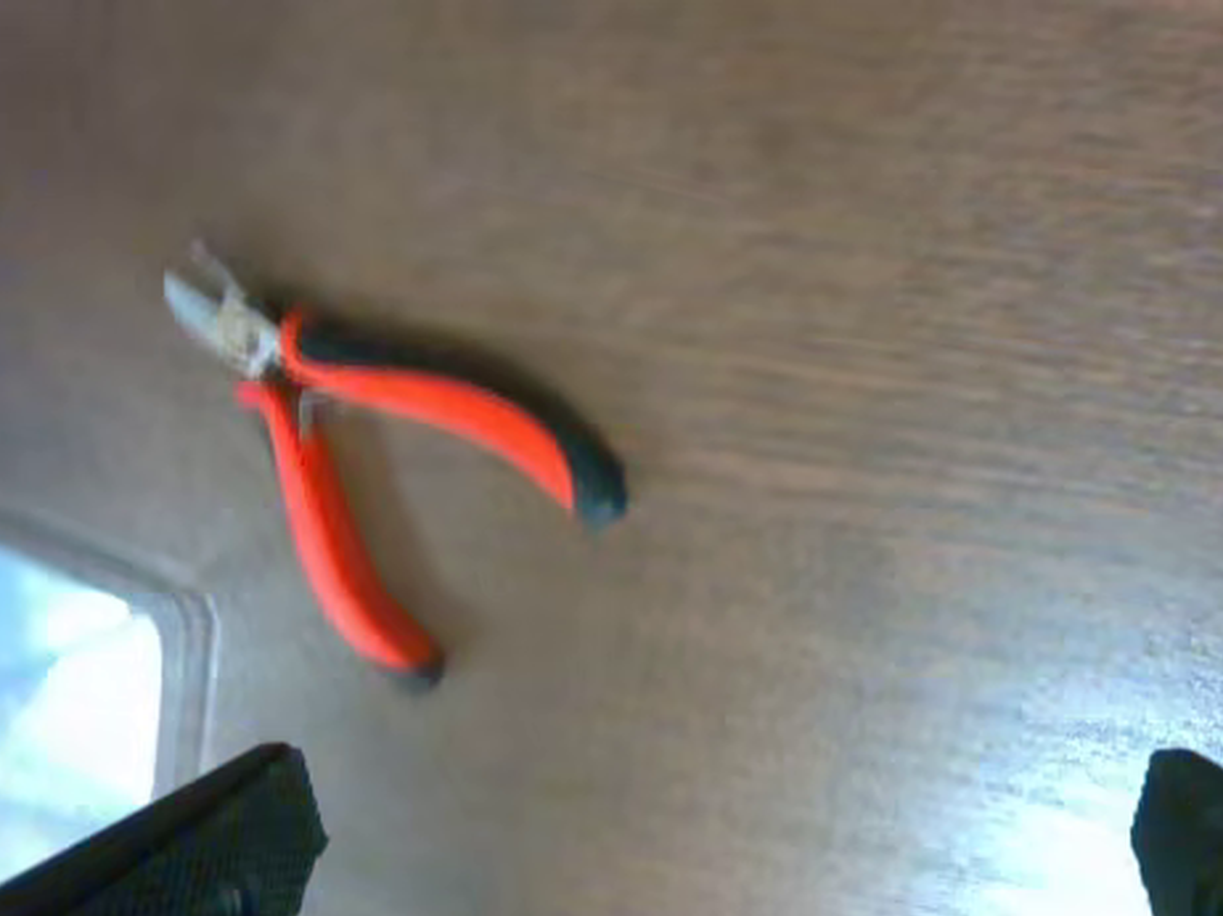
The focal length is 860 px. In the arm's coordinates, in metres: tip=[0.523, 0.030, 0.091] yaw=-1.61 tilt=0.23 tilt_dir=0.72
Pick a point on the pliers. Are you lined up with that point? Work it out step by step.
Pliers: pixel (297, 356)
Where the gripper would land: (790, 520)
Error right in the image ≈ -0.104 m
Error up in the image ≈ 0.035 m
Image right, in the arm's axes = (cos(yaw), sin(yaw)) = (cos(-1.61), sin(-1.61)) = (-0.039, -0.999)
Image up, in the arm's axes = (-sin(yaw), cos(yaw)) = (0.999, -0.039)
Move = error right * image right + error up * image up = -0.104 * (-0.039, -0.999) + 0.035 * (0.999, -0.039) = (0.039, 0.103) m
Goal = tip + move = (0.523, 0.030) + (0.039, 0.103) = (0.562, 0.133) m
Length of the move = sqrt(0.039^2 + 0.103^2) = 0.110 m
Lined up (within 0.02 m)? 0.110 >= 0.02, so no
